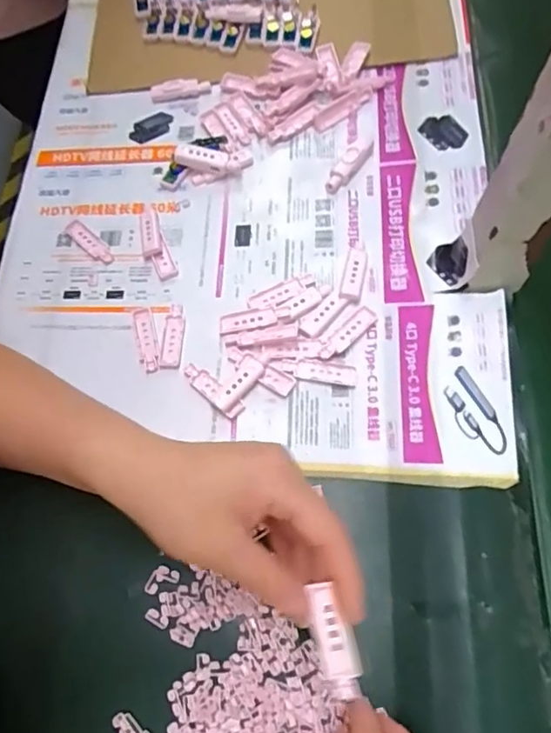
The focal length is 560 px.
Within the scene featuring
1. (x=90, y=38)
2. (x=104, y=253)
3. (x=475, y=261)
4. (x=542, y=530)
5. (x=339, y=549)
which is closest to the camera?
(x=339, y=549)

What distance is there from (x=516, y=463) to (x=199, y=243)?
290mm

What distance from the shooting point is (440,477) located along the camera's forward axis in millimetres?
378

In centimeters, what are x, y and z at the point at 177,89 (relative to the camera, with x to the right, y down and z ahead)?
(-9.5, -26.0, 54.8)

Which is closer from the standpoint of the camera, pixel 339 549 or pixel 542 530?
pixel 339 549

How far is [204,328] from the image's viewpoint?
1.412 feet

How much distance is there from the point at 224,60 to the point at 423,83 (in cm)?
18.6

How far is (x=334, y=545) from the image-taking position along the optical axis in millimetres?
254

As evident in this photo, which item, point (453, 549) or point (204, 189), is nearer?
point (453, 549)

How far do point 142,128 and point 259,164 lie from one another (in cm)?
12.2

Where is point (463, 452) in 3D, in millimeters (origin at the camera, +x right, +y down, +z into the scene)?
(125, 59, 383)

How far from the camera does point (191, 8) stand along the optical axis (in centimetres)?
59.5

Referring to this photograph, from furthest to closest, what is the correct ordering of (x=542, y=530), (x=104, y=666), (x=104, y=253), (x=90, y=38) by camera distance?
(x=90, y=38) > (x=104, y=253) > (x=542, y=530) > (x=104, y=666)

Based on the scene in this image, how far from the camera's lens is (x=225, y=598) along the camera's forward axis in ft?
1.12

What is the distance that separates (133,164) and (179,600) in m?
0.38

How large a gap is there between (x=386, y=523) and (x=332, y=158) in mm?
309

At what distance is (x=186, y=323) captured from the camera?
434mm

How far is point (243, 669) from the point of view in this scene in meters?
0.32

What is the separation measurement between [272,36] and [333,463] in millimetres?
424

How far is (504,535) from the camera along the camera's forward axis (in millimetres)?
360

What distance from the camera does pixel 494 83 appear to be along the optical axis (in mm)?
564

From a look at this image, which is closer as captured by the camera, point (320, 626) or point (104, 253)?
point (320, 626)

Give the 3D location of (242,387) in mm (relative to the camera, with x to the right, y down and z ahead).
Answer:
(-25, 16, 402)
